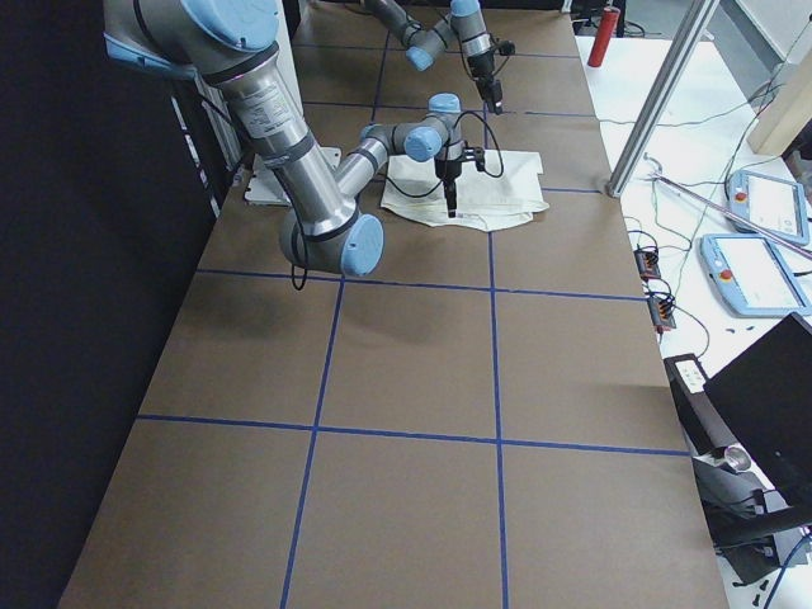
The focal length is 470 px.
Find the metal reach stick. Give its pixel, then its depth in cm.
(721, 207), 153.1 cm
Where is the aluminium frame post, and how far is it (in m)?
(697, 22), 1.019 m
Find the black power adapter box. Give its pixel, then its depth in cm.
(706, 429), 106.7 cm
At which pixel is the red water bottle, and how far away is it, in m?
(604, 34), 1.954 m
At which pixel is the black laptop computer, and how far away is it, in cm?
(763, 397), 87.6 cm
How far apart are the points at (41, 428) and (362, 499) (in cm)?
59.1
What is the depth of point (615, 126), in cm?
180.7
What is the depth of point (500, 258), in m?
1.301
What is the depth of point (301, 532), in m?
0.904
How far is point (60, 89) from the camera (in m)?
0.799
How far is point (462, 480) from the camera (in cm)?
95.8
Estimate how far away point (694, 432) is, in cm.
109.7
